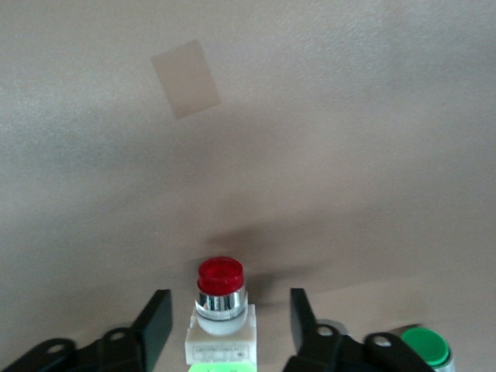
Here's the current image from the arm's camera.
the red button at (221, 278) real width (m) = 0.02
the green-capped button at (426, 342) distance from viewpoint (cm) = 17
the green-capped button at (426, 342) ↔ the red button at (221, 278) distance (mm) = 126
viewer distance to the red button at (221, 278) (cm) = 15
